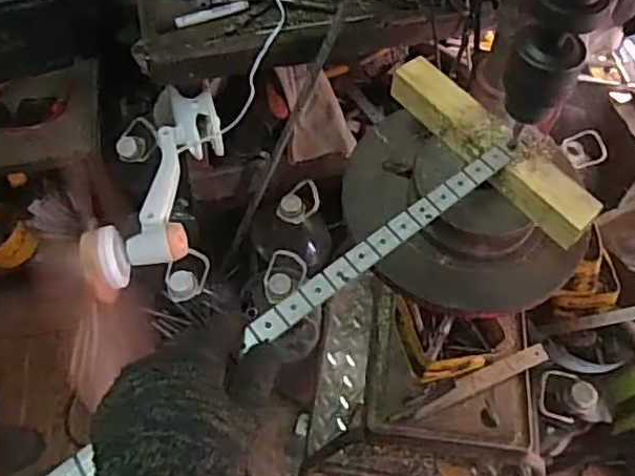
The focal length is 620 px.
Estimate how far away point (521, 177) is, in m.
0.574
